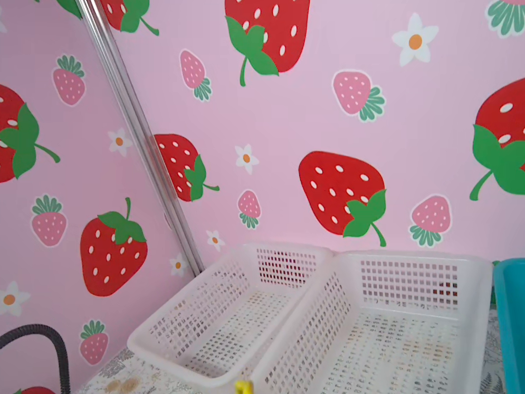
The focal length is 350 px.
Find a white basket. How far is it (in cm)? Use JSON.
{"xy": [367, 370], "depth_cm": 55.4}
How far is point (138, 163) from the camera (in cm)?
88.9
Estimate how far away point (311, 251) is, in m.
0.726
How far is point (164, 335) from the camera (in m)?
0.680
